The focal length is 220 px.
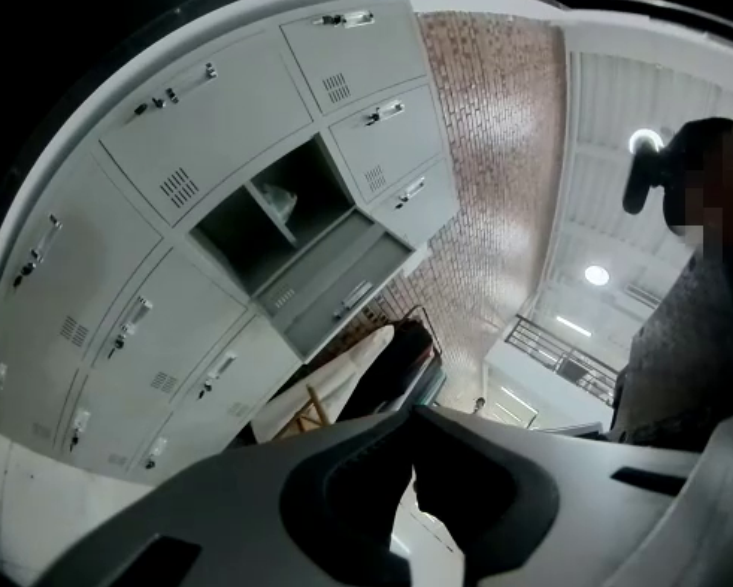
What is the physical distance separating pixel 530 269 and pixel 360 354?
4.072 m

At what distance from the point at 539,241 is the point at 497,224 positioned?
2.086 meters

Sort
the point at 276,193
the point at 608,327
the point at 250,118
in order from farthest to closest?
the point at 608,327 → the point at 276,193 → the point at 250,118

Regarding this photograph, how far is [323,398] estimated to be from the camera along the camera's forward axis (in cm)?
117.6

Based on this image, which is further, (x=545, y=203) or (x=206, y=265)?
(x=545, y=203)

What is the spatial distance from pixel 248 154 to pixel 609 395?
5.974 m

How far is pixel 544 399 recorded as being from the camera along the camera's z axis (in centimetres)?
328.2

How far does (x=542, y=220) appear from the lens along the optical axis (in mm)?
3009

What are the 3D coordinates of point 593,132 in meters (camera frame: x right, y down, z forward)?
(3.177, -2.499, 1.864)

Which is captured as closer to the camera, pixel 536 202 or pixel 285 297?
pixel 285 297

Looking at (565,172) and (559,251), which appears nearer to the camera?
(565,172)

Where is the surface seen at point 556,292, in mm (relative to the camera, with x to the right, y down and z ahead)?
(4534, -73, 4253)

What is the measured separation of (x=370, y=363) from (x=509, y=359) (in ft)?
13.295

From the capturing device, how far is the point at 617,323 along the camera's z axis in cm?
304.1

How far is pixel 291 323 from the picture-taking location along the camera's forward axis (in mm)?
611

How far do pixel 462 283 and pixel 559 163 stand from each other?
2.898 metres

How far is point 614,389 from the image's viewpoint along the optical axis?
106.32 inches

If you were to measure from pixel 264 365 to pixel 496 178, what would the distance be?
227.7 cm

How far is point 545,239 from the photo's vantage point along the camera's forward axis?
139.31 inches

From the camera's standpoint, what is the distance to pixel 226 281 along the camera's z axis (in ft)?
1.925

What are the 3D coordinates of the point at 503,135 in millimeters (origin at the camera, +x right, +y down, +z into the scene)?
(1158, -1454, 1541)

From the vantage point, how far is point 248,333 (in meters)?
0.686

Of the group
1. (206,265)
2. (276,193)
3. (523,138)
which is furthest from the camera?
(523,138)
